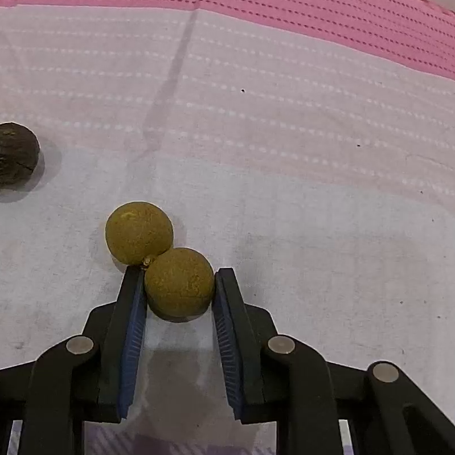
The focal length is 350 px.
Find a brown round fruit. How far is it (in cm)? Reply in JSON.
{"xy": [138, 230], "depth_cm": 11.9}
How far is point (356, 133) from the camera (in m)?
0.176
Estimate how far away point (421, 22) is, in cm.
26.1
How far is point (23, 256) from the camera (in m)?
0.132
